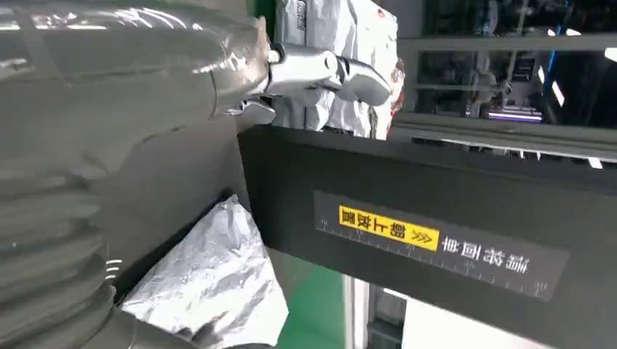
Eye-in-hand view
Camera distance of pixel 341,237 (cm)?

30.8

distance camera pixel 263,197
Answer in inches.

13.5

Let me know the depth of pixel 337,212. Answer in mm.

298

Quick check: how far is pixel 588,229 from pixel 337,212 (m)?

0.183

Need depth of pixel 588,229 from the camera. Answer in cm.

19.7

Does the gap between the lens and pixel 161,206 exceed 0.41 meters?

No.

